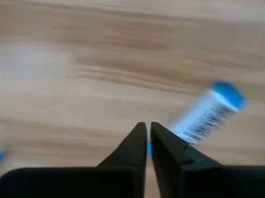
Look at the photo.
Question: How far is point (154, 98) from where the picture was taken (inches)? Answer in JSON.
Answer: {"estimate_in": 6.6}

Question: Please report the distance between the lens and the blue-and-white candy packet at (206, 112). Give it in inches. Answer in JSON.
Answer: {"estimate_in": 6.3}

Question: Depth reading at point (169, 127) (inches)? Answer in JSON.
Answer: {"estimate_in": 6.9}

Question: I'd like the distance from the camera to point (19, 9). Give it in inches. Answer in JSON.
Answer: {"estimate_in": 5.9}

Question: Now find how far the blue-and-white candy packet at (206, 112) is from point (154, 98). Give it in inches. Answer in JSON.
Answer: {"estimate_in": 1.9}

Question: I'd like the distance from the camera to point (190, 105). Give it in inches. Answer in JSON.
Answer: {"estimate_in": 6.6}

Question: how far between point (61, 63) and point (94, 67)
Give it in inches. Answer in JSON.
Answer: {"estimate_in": 1.2}

